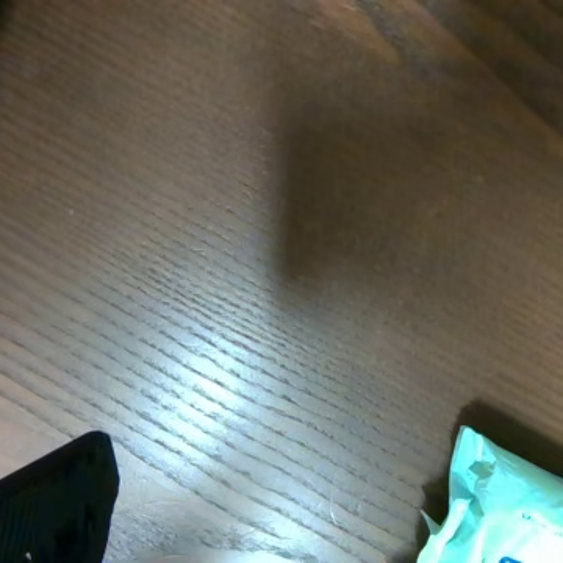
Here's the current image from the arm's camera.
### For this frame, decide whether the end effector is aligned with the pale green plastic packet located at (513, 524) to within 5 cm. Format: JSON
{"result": false}

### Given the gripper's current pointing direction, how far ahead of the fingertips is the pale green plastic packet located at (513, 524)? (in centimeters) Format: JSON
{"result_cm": 5.5}

